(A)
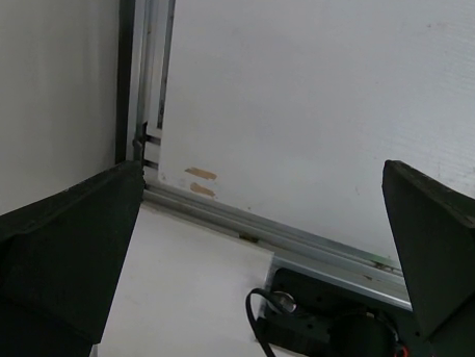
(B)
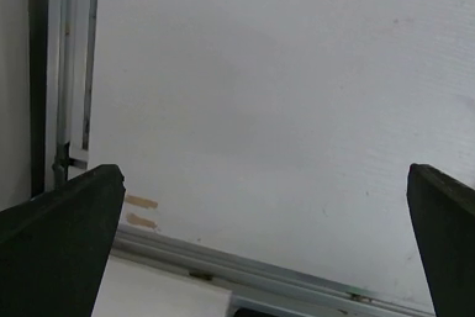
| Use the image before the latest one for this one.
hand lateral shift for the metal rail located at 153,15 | 10 centimetres left |
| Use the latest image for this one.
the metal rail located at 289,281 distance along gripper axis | 6 centimetres |
